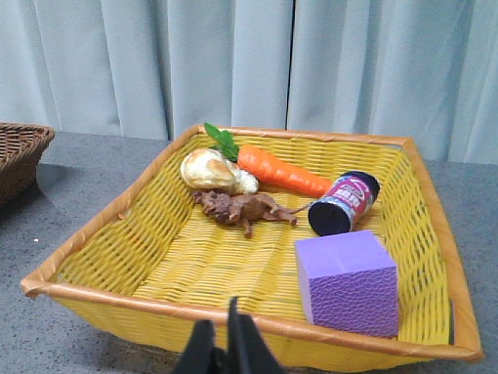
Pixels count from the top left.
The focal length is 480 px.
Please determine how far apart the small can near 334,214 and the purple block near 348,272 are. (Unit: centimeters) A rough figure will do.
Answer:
About 17 cm.
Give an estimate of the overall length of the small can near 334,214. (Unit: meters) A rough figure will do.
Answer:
Roughly 0.09 m.
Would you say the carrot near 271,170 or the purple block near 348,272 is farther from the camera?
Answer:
The carrot is farther.
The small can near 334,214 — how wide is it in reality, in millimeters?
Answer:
My estimate is 41 mm.
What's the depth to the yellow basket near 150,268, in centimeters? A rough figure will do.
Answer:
I'd say 45 cm.
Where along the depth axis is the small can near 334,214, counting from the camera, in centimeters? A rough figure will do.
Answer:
Around 49 cm.
